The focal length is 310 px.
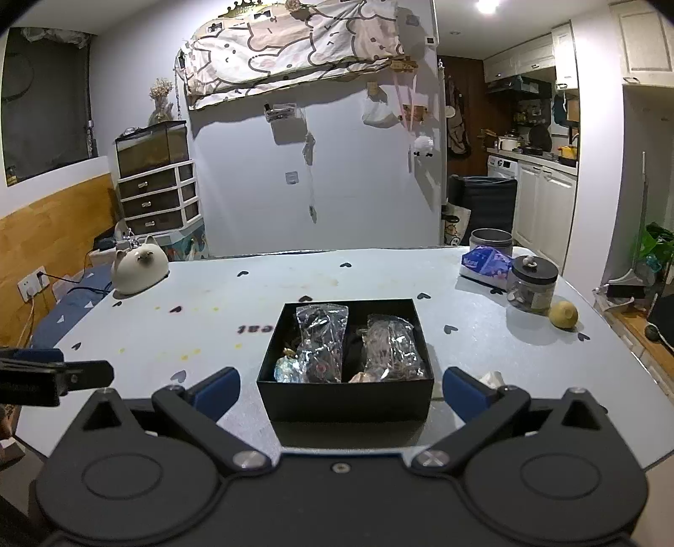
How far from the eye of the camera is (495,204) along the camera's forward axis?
1.370 meters

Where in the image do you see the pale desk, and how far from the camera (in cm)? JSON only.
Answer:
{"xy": [210, 328], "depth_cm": 54.9}

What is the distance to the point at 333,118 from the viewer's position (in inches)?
46.52

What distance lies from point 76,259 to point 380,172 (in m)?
1.469

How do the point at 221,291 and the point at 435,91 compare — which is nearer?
the point at 221,291

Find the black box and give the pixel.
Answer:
(346, 378)

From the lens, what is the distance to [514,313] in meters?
0.524

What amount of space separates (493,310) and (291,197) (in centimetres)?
107.8

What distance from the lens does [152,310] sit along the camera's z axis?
0.618 m

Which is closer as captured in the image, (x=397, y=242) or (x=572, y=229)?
(x=397, y=242)

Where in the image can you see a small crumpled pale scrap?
(490, 378)

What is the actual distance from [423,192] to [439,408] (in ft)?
3.804

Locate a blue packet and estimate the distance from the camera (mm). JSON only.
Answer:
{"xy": [484, 262], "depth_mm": 611}

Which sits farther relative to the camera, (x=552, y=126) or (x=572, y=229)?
(x=552, y=126)

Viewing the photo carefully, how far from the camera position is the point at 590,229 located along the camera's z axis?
1452 mm

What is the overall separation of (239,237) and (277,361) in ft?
3.941

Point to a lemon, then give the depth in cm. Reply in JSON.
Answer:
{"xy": [563, 314], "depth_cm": 45.3}

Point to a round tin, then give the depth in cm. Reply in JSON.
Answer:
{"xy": [490, 242], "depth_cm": 67.7}

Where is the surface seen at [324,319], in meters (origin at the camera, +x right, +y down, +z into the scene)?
(-0.026, 0.038, 0.428)

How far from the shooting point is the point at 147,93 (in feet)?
3.517

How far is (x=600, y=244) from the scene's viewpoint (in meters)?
1.377

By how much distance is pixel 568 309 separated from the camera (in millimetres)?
453

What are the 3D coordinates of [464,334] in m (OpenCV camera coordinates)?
(0.199, 0.069, 0.487)
